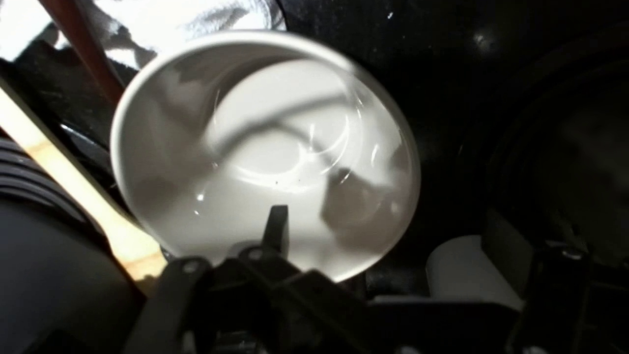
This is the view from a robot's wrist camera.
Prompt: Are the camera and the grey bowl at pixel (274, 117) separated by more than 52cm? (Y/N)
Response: N

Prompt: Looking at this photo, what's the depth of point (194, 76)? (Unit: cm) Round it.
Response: 19cm

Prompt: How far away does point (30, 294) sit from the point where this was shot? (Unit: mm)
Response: 238mm

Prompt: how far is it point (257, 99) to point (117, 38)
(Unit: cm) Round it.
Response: 8cm

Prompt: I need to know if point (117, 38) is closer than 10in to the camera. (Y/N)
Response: Y

